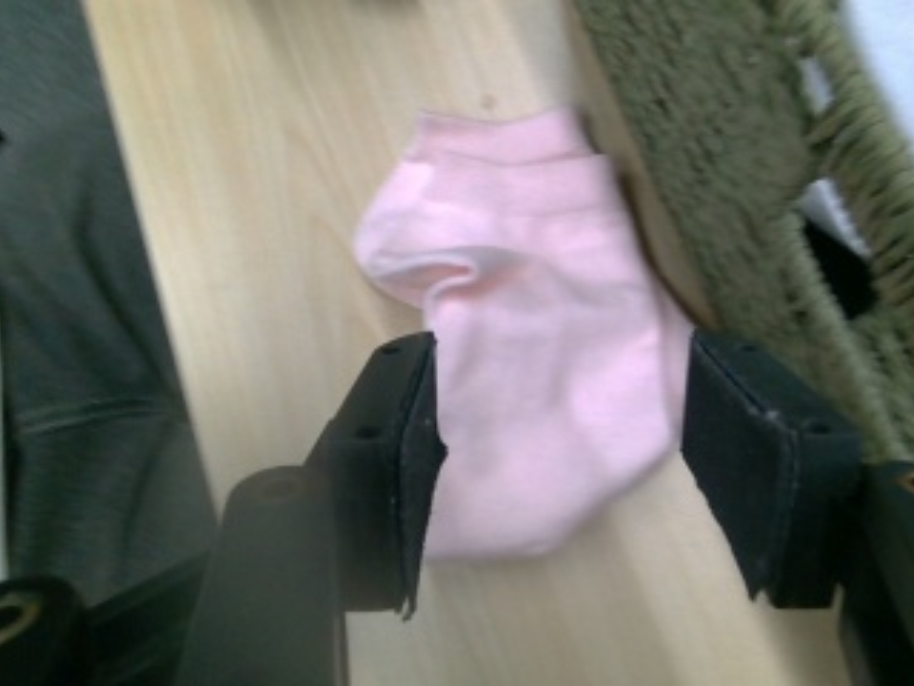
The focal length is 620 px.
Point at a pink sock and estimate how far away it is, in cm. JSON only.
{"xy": [509, 250], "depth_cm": 22.5}
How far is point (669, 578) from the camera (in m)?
0.205
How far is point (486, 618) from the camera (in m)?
0.211
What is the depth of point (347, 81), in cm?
25.2
